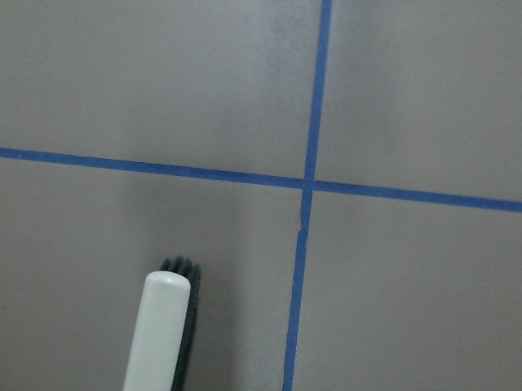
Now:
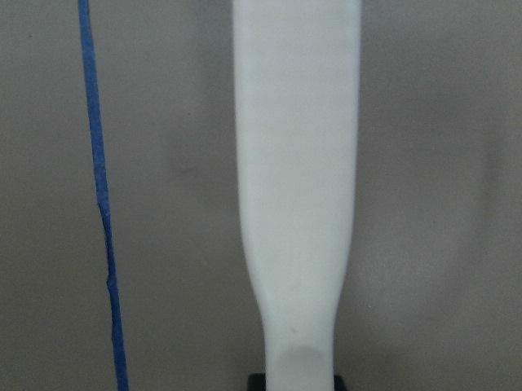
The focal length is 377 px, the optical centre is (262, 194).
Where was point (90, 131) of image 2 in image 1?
out of view
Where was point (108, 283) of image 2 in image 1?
out of view
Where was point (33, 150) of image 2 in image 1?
out of view
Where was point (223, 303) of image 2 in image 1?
out of view
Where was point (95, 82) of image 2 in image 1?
out of view
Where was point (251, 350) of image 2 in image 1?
out of view
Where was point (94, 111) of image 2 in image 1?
out of view
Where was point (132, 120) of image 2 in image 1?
out of view
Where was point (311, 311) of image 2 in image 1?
out of view
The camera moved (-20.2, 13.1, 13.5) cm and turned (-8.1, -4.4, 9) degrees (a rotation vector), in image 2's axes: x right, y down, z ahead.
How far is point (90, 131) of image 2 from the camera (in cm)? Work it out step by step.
In image 1: out of view, so can't triangulate
Depth ≈ 28.7 cm
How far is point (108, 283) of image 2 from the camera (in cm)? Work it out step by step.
In image 1: out of view, so can't triangulate
Depth ≈ 30.4 cm
